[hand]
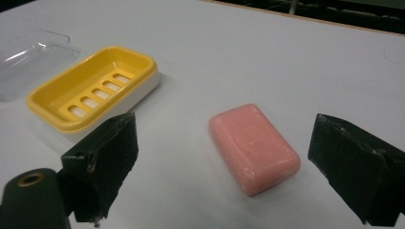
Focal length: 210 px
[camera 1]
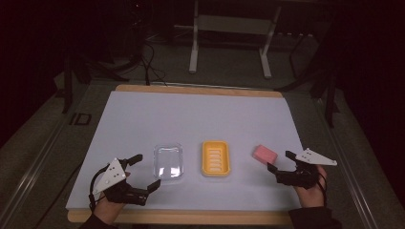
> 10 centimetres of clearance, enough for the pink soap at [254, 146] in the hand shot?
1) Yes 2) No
1
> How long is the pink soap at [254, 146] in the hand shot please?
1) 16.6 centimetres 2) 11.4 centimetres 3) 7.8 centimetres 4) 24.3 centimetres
3
